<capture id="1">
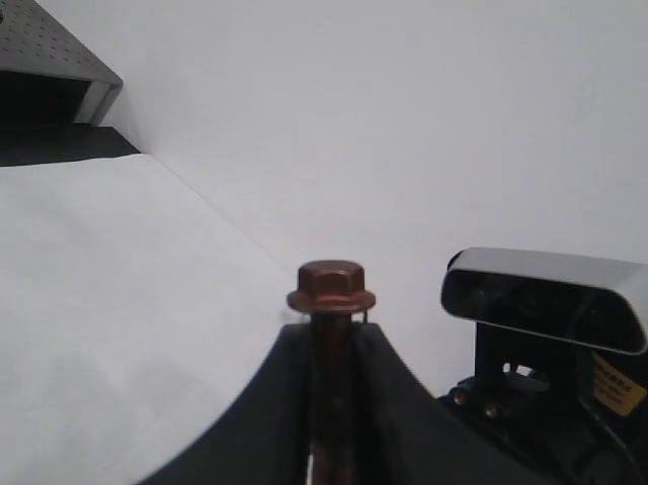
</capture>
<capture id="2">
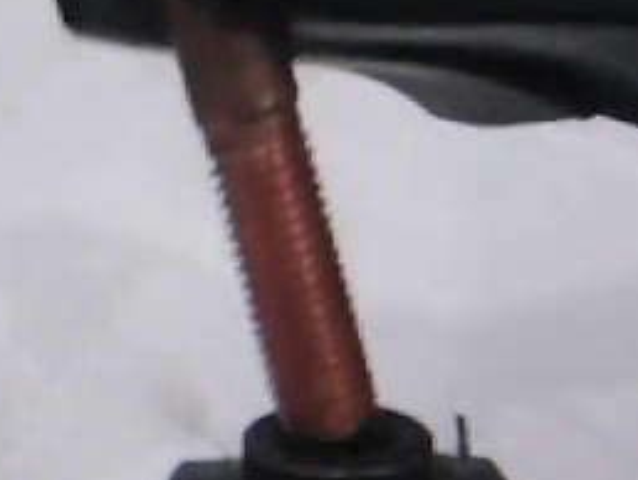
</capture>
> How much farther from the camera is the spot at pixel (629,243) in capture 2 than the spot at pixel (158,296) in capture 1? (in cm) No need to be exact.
10 centimetres.
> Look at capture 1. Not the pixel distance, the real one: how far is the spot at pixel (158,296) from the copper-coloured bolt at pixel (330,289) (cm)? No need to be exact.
43 centimetres.
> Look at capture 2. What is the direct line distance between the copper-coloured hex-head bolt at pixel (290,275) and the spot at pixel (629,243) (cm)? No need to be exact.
53 centimetres.
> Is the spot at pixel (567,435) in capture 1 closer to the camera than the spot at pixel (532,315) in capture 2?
Yes.
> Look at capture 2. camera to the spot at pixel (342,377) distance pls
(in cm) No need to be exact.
10 centimetres.
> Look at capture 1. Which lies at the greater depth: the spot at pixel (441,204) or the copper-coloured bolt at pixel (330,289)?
The spot at pixel (441,204).
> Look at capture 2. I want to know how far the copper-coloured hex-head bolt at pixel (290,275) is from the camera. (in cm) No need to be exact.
10 centimetres.
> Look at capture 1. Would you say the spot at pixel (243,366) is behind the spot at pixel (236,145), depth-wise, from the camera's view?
No.
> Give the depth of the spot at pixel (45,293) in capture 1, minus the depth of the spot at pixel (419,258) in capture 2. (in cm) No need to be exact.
-12 centimetres.
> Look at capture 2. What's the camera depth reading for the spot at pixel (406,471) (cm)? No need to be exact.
10 centimetres.
